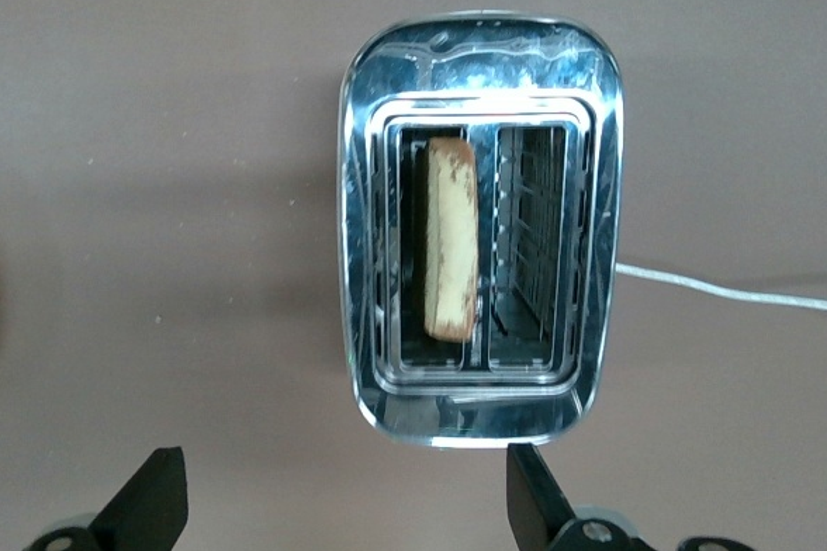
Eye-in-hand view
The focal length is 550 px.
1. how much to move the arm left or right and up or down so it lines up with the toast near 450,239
Approximately 4 cm to the right and 6 cm up.
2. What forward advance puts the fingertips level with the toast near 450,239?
Something like 10 cm.
